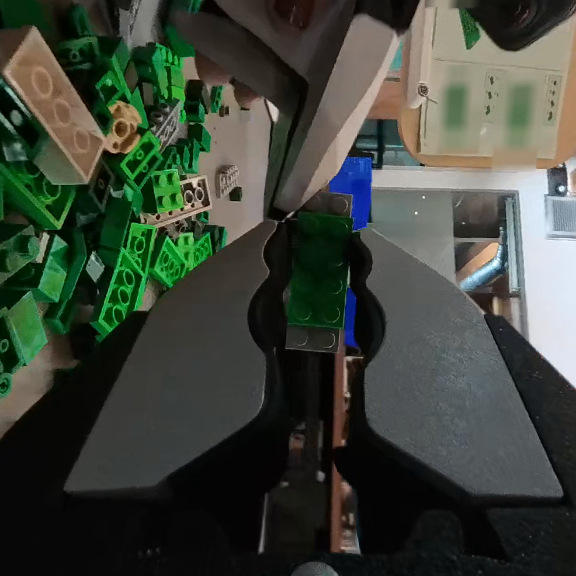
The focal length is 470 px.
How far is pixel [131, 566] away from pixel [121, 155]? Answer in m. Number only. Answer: 0.128
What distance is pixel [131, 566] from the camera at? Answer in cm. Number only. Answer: 5.4
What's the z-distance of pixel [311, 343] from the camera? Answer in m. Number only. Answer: 0.140
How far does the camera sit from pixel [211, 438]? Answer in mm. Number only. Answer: 71
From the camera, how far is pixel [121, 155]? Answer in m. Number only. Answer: 0.153
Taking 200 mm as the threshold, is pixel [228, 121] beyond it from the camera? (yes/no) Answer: Yes.
